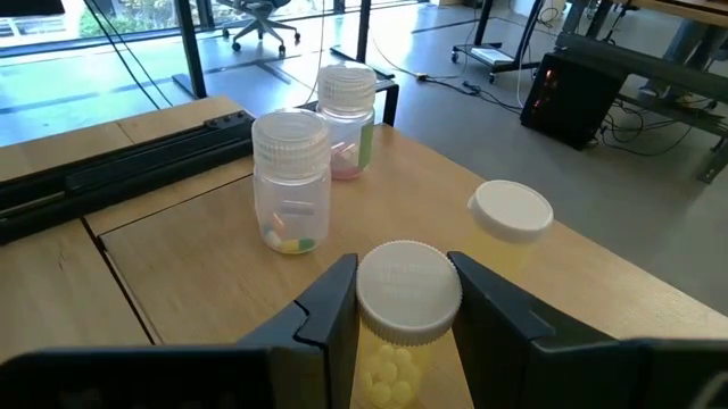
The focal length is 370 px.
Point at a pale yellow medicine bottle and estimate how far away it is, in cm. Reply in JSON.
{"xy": [407, 290], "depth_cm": 8.7}
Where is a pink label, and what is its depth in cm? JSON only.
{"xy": [346, 169], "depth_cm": 21.8}
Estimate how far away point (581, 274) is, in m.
0.18
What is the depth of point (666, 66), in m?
2.19
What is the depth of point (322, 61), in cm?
312.6
